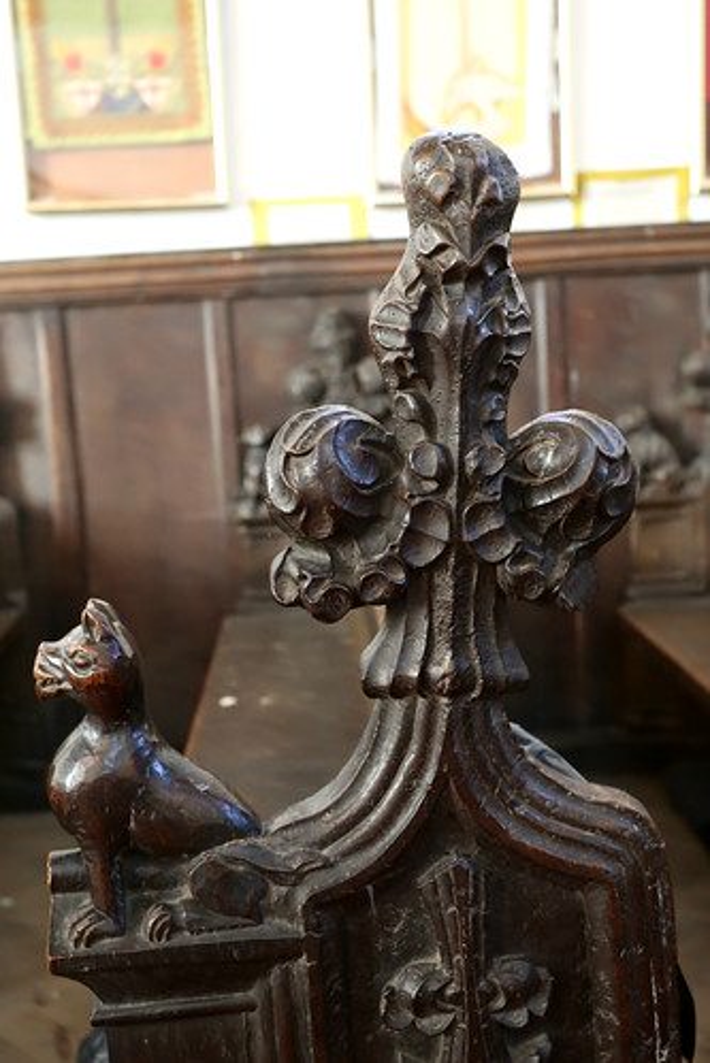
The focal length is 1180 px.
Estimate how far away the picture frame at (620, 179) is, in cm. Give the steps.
Endpoints: (572, 198), (690, 192)
Physical span ≈ 36.3 cm
Span in pixels = √((690 − 572)² + (198 − 192)²) = 118 px
Depth = focal length × physical span / span in pixels = 1180 × 36.3 / 118 = 363.0 cm
